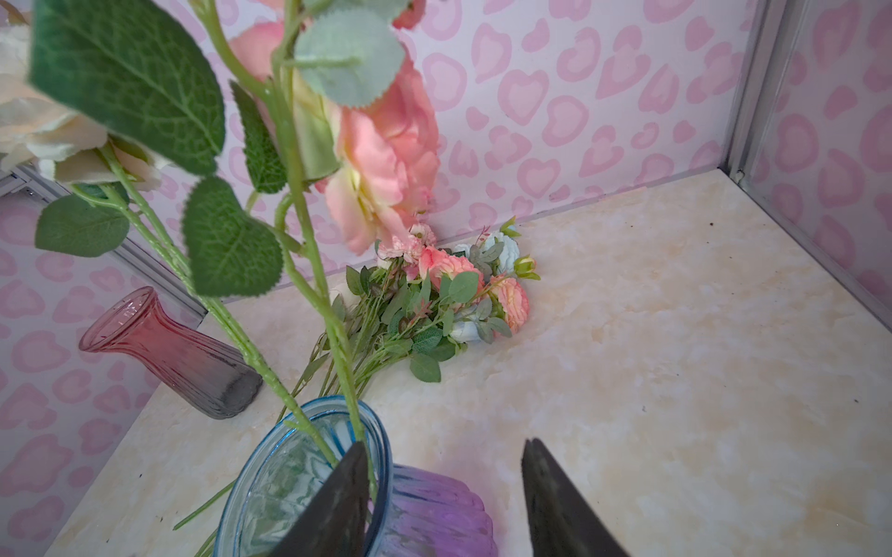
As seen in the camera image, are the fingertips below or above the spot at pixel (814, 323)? below
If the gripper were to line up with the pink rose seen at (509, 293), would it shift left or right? right
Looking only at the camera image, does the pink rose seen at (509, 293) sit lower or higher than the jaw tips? higher
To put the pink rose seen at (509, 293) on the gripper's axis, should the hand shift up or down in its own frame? down
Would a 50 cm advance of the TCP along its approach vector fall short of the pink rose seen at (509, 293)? no
